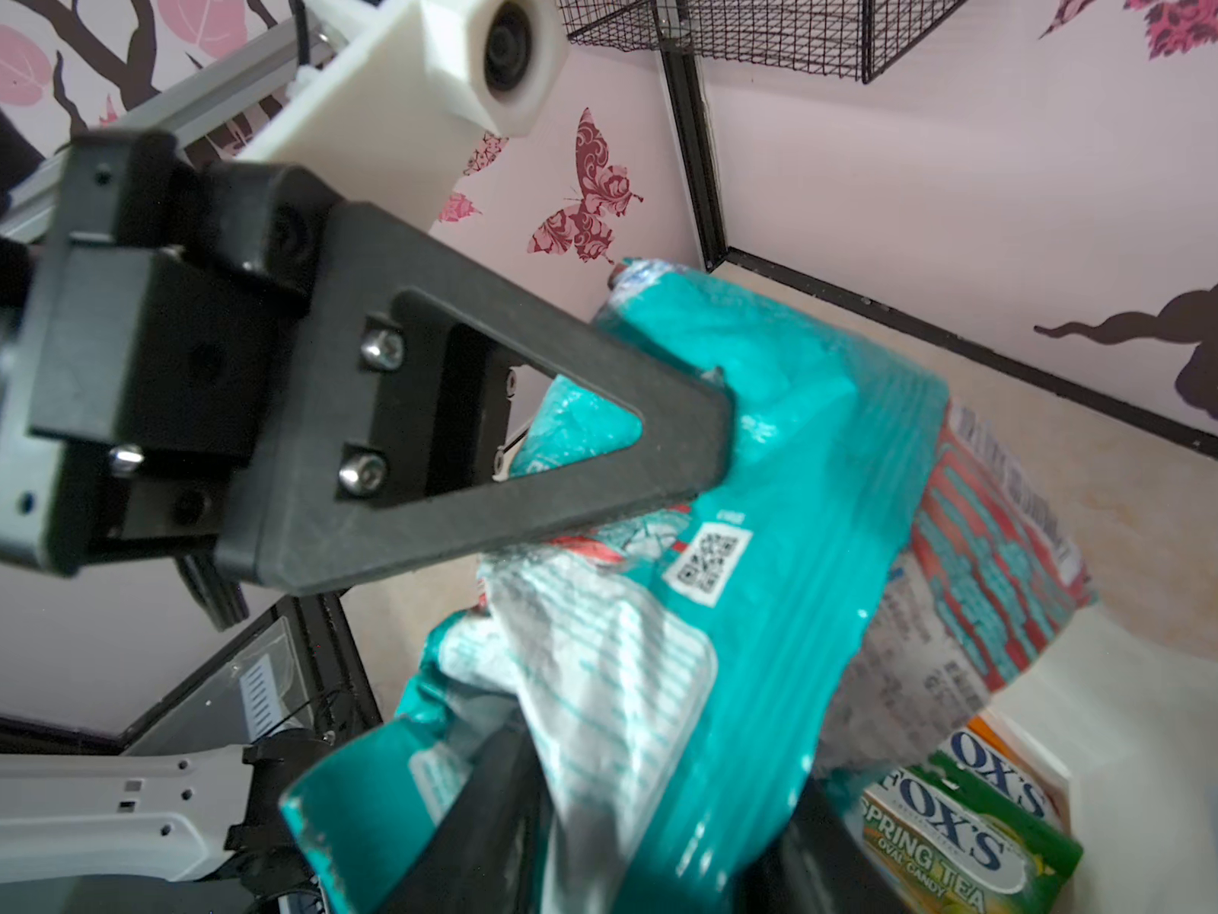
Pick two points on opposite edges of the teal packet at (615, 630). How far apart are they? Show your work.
True size ~ 5.8 cm
Edge pixels: (496, 553), (812, 757)
Size in pixels = sqrt((812 - 496)**2 + (757 - 553)**2) = 376 px
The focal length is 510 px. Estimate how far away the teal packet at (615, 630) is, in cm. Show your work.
Depth = focal length * true size / size in pixels = 510 * 5.8 / 376 = 7.9 cm
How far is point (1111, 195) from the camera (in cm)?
43.0
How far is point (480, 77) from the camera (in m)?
0.120
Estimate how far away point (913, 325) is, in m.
0.633
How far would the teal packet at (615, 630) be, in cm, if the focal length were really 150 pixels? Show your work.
Depth = focal length * true size / size in pixels = 150 * 5.8 / 376 = 2.3 cm
